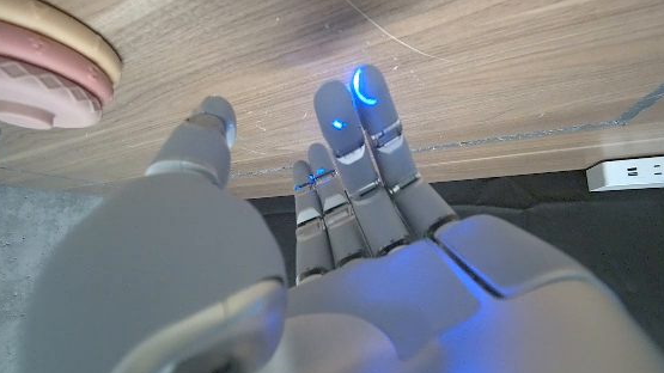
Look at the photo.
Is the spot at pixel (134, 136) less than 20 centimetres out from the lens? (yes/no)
No.

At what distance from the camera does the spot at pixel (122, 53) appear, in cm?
22.5 centimetres.

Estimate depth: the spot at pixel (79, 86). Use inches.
7.9 inches.

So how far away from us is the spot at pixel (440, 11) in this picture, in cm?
17.6 centimetres.

